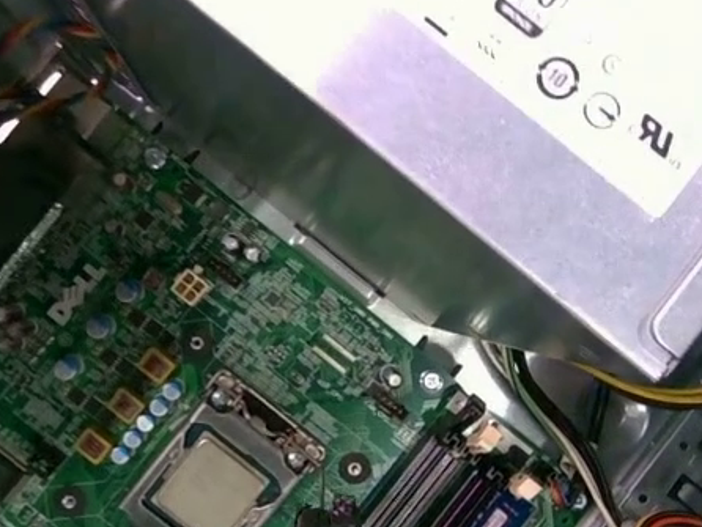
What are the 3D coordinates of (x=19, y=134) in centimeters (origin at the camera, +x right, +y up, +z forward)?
(-10.2, 4.0, 18.3)

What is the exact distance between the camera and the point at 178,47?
122mm

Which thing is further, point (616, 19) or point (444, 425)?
point (444, 425)

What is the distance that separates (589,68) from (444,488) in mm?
177

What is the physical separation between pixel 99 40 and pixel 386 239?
0.093 metres

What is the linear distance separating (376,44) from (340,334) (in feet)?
0.502

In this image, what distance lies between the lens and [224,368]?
22.9cm

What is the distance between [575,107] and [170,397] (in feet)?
0.561

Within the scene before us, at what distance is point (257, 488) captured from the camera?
224 mm

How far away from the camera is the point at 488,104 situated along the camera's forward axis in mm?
97

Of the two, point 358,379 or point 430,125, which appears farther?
point 358,379

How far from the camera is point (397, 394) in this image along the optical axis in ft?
0.779

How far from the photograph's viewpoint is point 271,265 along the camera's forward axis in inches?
9.19

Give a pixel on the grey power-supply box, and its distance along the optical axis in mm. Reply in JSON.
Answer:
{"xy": [496, 101], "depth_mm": 97}

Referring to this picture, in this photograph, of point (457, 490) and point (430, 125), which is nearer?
point (430, 125)

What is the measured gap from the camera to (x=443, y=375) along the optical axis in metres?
0.240

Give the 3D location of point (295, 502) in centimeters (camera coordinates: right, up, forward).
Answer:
(-2.1, -9.0, 23.0)

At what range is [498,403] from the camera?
0.820ft
